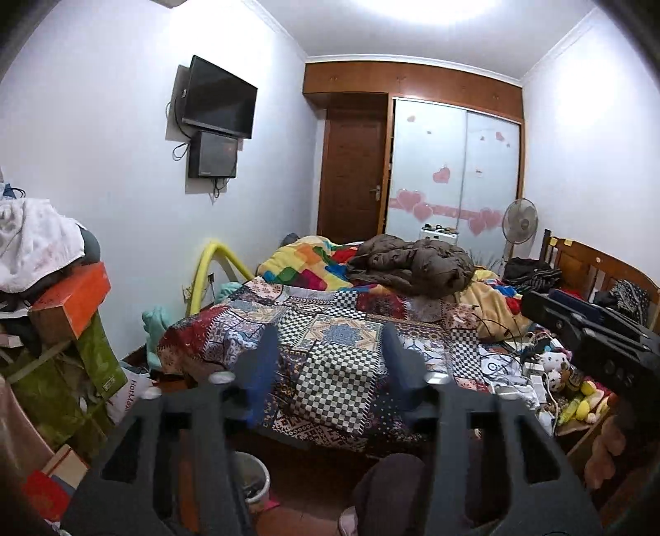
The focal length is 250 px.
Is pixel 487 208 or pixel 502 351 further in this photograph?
pixel 487 208

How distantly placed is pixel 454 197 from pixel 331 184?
1619 millimetres

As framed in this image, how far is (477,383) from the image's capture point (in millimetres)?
638

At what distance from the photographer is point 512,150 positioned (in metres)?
2.02

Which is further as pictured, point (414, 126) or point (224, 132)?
point (414, 126)

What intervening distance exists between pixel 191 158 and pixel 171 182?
19.2cm

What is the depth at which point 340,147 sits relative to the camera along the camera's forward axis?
3.09m

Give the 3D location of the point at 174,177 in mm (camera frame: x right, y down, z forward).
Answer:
(-871, -496, 1163)

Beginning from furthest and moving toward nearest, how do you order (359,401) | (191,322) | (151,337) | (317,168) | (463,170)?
1. (317,168)
2. (463,170)
3. (151,337)
4. (191,322)
5. (359,401)

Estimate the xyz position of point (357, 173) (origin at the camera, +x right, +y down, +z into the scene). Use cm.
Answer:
(35.1, -118.9, 312.4)

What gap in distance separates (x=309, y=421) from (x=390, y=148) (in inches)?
98.97

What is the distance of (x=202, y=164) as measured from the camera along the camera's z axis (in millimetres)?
1252

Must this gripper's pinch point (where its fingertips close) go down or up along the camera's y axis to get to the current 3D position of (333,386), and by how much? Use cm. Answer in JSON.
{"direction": "down", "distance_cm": 28.4}

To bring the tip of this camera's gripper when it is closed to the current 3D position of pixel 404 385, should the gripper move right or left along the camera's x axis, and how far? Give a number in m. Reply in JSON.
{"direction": "right", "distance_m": 0.023}

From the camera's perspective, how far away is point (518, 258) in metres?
1.45

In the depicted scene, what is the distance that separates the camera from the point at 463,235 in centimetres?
241.9

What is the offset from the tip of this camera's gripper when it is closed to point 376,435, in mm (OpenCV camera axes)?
(117, 393, 395)

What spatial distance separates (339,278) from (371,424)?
739 mm

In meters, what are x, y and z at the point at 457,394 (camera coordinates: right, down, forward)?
(0.039, 0.040, 0.063)

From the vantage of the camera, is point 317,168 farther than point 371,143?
Yes

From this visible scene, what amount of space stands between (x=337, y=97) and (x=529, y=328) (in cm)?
291.8

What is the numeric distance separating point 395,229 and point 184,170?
2.06 m

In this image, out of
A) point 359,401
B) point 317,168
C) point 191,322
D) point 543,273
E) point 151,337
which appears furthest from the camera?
point 317,168

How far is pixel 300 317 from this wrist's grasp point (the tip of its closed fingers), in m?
0.78

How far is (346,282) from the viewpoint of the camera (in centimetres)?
118.5

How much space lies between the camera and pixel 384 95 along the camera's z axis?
2.26m

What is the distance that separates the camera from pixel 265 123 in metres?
1.91
